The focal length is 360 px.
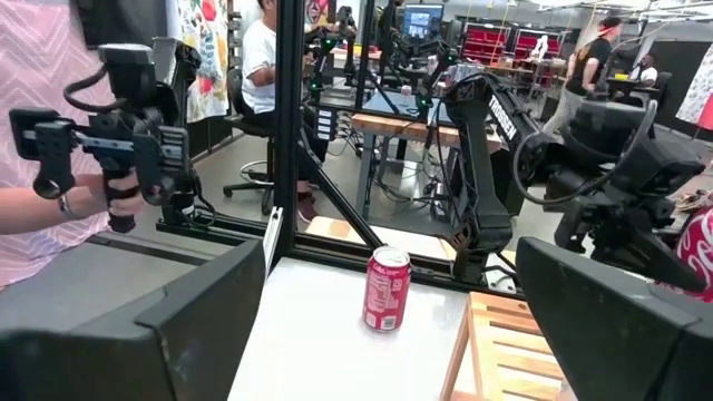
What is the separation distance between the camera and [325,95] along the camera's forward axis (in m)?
2.156

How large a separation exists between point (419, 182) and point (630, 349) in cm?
322.9

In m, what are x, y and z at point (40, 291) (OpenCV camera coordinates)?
(-1.452, 0.410, 1.645)

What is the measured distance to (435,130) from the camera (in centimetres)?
188.4

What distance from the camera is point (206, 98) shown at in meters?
3.193

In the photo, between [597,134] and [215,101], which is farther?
[215,101]

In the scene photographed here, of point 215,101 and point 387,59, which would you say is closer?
point 387,59

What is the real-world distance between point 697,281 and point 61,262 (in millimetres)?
2394

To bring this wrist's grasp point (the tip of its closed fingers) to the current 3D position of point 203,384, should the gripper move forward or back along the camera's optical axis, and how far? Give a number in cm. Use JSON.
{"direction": "back", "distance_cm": 3.5}

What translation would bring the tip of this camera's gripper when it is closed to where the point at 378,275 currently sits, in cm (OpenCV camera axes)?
(2.1, 8.7, 41.3)

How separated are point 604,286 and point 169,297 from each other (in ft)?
0.290

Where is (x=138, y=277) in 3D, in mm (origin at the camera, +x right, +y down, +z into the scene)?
(-1093, 380, 1801)

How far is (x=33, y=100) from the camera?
5.516 ft

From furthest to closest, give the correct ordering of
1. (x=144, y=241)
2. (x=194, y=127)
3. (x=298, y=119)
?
(x=194, y=127), (x=144, y=241), (x=298, y=119)

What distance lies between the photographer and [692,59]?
4859mm

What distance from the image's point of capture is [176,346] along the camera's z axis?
0.211 feet

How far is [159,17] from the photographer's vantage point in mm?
2396

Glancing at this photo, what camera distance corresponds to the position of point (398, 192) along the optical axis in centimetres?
301.8

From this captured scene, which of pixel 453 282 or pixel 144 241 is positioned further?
pixel 144 241

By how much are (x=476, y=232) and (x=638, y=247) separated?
305 millimetres

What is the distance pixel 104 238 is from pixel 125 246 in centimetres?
16.7

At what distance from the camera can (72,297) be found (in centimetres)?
162.9

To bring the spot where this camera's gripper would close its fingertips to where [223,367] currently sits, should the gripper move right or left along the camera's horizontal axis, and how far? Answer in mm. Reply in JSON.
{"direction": "left", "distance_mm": 41}

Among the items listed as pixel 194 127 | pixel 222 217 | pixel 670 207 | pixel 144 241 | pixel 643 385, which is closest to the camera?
pixel 643 385

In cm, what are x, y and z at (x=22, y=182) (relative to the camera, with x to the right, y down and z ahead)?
(-156.3, -9.5, 167.6)

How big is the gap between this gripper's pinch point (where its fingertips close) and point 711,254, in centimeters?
36.1

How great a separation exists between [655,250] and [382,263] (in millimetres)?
308
